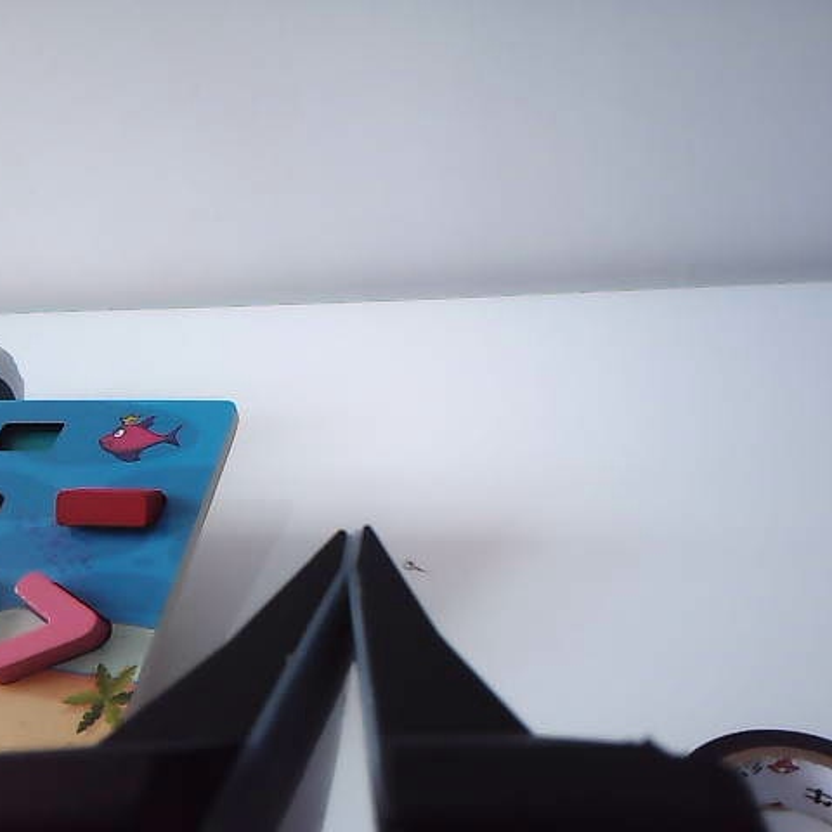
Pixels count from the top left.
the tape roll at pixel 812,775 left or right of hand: right
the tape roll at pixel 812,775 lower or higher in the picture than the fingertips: lower
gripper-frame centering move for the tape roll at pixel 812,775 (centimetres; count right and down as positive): [10.8, 8.1]
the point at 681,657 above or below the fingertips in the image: below
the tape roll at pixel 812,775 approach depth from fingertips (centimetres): 2.3
